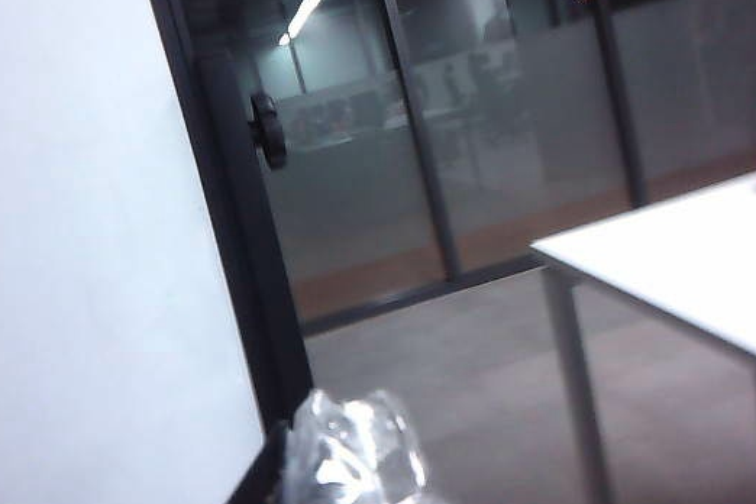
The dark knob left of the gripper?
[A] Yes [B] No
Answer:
[A] Yes
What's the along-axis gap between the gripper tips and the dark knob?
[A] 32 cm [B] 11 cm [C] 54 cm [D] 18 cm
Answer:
[A] 32 cm
